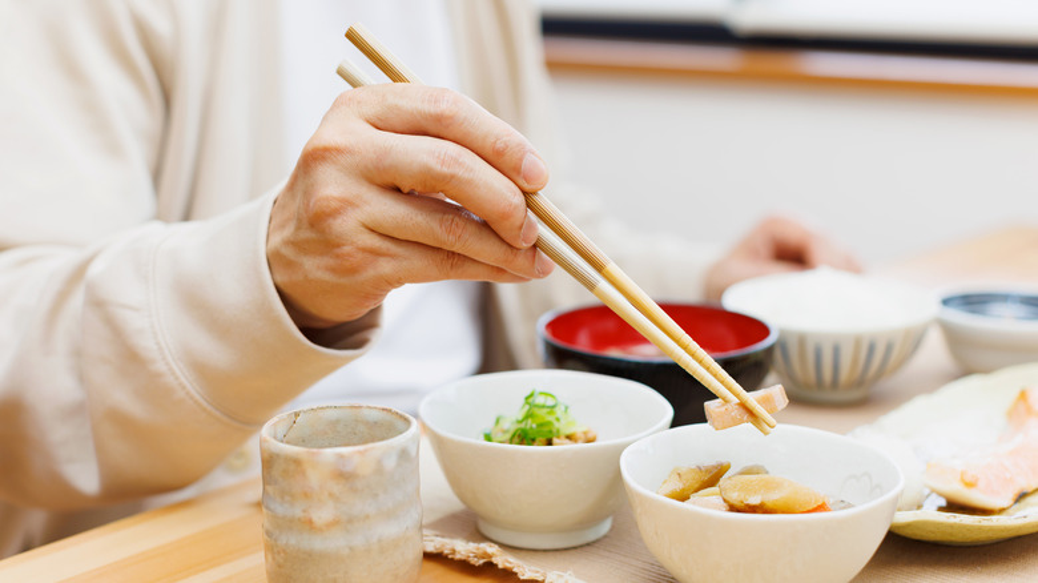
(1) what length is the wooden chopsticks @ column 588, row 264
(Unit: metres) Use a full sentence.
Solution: The length of the wooden chopsticks @ column 588, row 264 is about 0.233 metres.
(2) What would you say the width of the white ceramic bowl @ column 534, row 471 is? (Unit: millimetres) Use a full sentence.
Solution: For the white ceramic bowl @ column 534, row 471, the width is 96 millimetres.
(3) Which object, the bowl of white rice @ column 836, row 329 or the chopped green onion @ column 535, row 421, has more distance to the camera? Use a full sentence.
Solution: Checking the bowl of white rice @ column 836, row 329 against the chopped green onion @ column 535, row 421, the farther from the camera turns out to be the bowl of white rice.
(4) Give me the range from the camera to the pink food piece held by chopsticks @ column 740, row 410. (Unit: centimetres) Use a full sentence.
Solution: The z-distance from the camera to the pink food piece held by chopsticks @ column 740, row 410 is 62.5 centimetres.
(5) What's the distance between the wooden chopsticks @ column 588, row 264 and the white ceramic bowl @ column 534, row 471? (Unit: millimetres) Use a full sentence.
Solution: The 3D distance between the wooden chopsticks @ column 588, row 264 and the white ceramic bowl @ column 534, row 471 comes to 87 millimetres.
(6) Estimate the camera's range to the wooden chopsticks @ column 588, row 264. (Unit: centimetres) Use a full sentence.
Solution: Relative to the camera, the wooden chopsticks @ column 588, row 264 sits at a depth of 63.9 centimetres.
